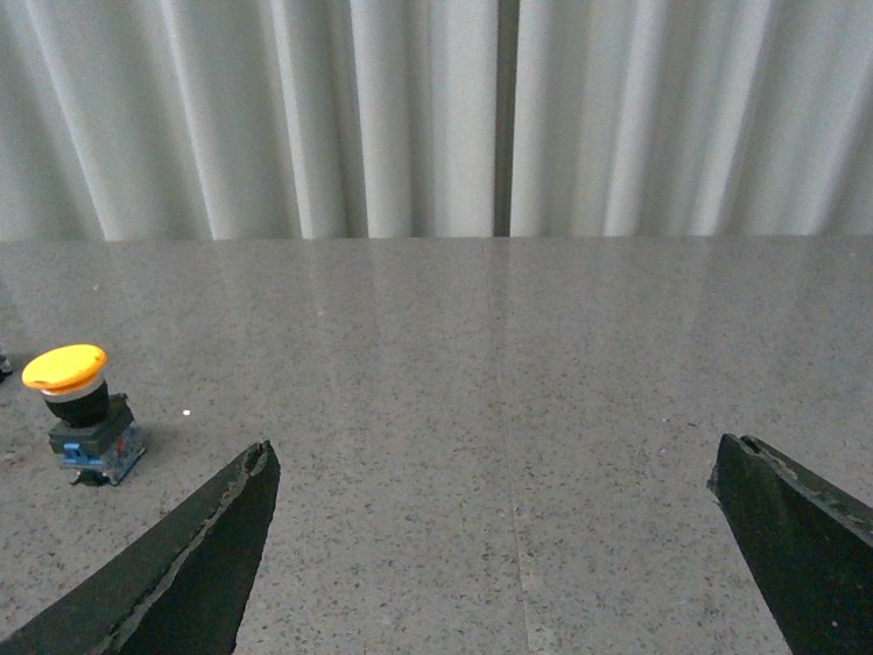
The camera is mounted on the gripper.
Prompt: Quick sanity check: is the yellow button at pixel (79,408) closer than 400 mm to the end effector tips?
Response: Yes

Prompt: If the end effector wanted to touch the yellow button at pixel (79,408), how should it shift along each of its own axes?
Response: 201 mm left, then 111 mm down, then 155 mm forward

